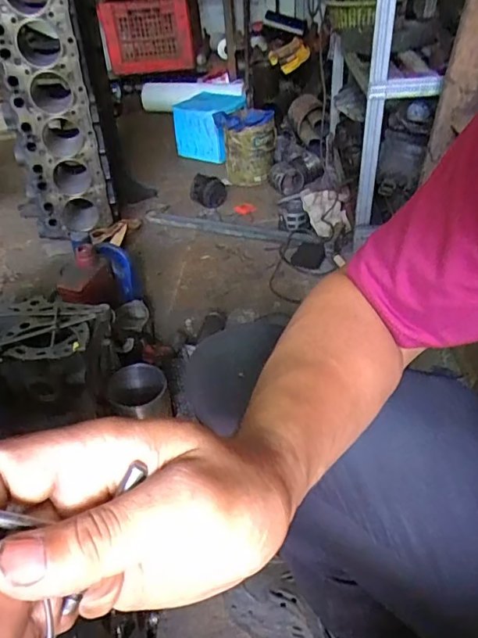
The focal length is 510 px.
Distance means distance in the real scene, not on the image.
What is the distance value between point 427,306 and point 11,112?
1.306 meters

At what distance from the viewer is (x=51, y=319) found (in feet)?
2.475

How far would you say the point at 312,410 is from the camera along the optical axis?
263mm

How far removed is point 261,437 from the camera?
231 millimetres

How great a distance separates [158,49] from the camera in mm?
2271

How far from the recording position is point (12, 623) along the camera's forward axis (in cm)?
14.6

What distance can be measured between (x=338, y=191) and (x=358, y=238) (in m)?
0.230

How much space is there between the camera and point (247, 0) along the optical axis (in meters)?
2.361

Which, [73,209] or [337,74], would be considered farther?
[337,74]

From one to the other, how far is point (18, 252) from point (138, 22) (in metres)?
1.250

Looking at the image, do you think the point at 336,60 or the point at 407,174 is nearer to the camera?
the point at 407,174

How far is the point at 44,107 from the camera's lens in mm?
1255

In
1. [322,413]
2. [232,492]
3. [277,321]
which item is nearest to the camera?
[232,492]

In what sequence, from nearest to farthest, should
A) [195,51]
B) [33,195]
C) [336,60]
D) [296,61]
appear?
[33,195]
[336,60]
[296,61]
[195,51]

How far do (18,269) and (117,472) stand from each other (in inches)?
53.53

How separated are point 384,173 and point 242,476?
44.96 inches

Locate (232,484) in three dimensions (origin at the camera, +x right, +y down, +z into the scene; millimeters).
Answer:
(-2, 58, 177)

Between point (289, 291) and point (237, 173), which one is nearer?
point (289, 291)

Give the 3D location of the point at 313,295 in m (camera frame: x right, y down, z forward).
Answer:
(0.056, -0.018, 0.383)

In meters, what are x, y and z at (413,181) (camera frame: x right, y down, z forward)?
(0.413, -0.326, 1.203)

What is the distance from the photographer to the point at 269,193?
1645 millimetres

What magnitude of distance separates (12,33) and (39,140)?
0.238 m

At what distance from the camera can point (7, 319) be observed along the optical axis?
0.769 meters
